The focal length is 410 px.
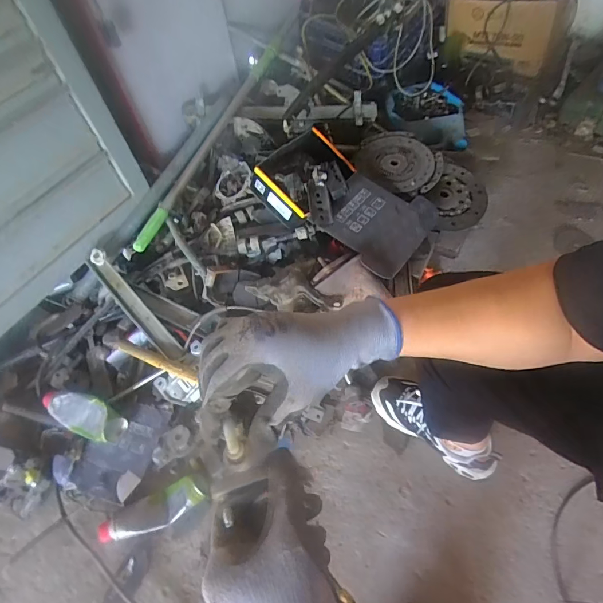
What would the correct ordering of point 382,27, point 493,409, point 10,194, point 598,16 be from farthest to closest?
point 598,16
point 382,27
point 10,194
point 493,409

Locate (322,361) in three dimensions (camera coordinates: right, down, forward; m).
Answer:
(0.015, 0.044, 0.293)

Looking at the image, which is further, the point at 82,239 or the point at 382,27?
the point at 382,27

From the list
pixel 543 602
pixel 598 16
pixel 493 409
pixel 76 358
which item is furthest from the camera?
pixel 598 16

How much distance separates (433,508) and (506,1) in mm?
1506

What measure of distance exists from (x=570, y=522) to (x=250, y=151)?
110.0cm

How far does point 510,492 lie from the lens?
741 millimetres

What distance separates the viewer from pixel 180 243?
1.02 meters

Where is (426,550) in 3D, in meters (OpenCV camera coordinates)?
(0.227, 0.449, 0.711)

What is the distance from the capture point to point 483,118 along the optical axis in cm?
133.6

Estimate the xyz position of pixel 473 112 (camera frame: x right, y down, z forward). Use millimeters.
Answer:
(577, -633, 1353)

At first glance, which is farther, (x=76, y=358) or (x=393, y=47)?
(x=393, y=47)

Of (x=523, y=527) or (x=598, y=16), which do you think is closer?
(x=523, y=527)

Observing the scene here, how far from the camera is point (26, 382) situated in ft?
3.19

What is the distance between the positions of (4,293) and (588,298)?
107.1 cm

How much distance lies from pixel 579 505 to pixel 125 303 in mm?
1006

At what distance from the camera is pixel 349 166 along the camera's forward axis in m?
1.00

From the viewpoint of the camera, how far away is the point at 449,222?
1.00 meters

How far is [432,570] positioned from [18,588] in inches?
30.20

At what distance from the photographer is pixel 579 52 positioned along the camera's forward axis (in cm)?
137.1

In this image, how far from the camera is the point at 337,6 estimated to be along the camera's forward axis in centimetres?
130.0

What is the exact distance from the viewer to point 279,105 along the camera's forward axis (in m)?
1.21

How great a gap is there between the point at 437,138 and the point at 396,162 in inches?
10.20
